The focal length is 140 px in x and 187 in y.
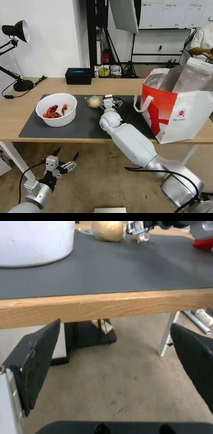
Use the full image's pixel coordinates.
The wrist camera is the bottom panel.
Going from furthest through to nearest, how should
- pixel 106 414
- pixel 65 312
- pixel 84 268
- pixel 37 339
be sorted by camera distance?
pixel 106 414 → pixel 84 268 → pixel 65 312 → pixel 37 339

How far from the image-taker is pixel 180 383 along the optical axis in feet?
3.514

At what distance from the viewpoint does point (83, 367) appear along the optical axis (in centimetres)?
109.4

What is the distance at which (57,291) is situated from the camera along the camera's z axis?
17.8cm

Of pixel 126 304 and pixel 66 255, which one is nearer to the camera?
pixel 126 304

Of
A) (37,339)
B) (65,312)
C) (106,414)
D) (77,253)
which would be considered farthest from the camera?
(106,414)

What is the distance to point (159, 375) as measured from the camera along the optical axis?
3.611ft

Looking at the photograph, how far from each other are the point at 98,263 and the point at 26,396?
220mm

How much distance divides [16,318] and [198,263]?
0.373m

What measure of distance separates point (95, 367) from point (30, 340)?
40.76 inches

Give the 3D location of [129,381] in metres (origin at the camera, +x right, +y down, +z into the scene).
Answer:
(0.165, 0.296, 1.042)

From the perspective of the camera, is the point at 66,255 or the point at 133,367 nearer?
the point at 66,255

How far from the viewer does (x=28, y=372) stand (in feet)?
0.262

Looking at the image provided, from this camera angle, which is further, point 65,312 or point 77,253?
point 77,253

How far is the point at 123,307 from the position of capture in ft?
0.630

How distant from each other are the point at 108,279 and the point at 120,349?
41.73 inches

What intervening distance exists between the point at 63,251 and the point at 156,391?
97.2cm

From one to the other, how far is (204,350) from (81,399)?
3.046 feet

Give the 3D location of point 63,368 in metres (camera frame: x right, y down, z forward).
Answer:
(-0.323, 0.230, 1.078)

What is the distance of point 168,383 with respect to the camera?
1.064m

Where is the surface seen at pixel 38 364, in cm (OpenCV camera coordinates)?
(-4.4, 1.8, 9.0)

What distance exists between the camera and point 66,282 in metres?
0.197

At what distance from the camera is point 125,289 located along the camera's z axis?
0.201 m
